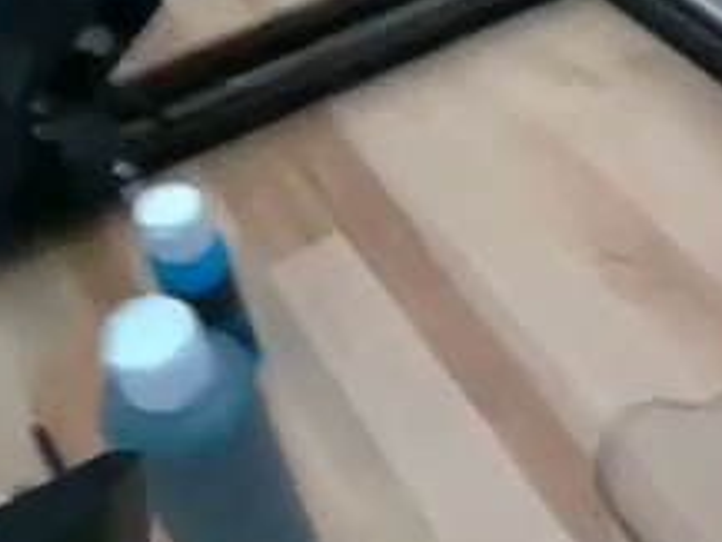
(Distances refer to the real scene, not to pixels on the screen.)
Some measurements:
Question: How much distance lies between point <221, 137> and point <487, 367>, point to point?
Answer: Straight-line distance, point <221, 137> to point <487, 367>: 0.231 metres.

Question: Say the depth of point <497, 324>.
Answer: The picture puts point <497, 324> at a depth of 0.503 metres.

Question: Report the depth value at point <194, 480>.
Answer: The range from the camera to point <194, 480> is 0.323 metres.

Question: What distance is point <221, 137> from the camera at?
Answer: The distance between the camera and point <221, 137> comes out to 0.629 metres.

Question: Distance of point <720, 31> relative to point <194, 480>?
Answer: Point <194, 480> and point <720, 31> are 0.421 metres apart.

Question: Which lies at the greater depth: point <720, 31> or point <487, 367>?
Answer: Given point <720, 31> and point <487, 367>, the farther one from the lens is point <720, 31>.

Question: What's the distance from my viewpoint to point <61, 480>?
Answer: From the viewpoint of this photo, point <61, 480> is 0.097 metres away.

Question: What's the camera depth reading for point <670, 483>?
Answer: The picture puts point <670, 483> at a depth of 0.431 metres.

